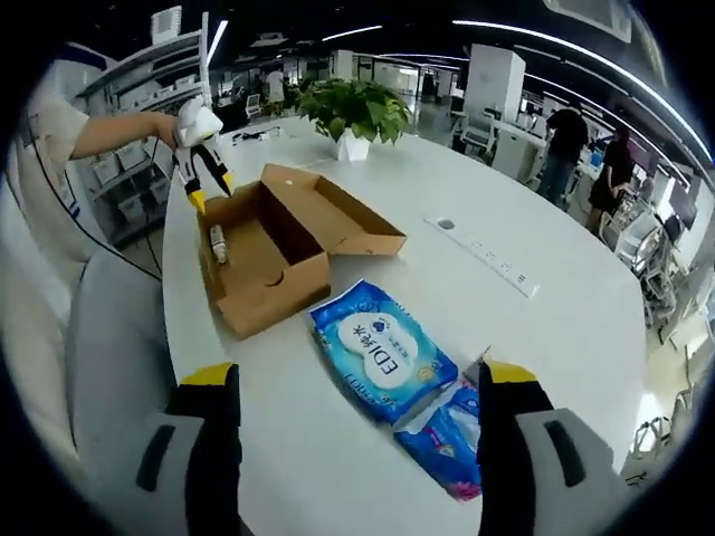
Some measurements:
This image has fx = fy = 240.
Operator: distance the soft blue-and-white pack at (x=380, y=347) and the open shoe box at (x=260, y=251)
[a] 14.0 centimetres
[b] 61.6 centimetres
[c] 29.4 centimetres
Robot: [c] 29.4 centimetres
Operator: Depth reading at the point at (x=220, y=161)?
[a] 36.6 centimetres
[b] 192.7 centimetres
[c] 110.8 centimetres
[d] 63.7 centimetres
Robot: [a] 36.6 centimetres
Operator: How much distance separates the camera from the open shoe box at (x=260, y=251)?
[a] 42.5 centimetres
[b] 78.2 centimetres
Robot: [a] 42.5 centimetres
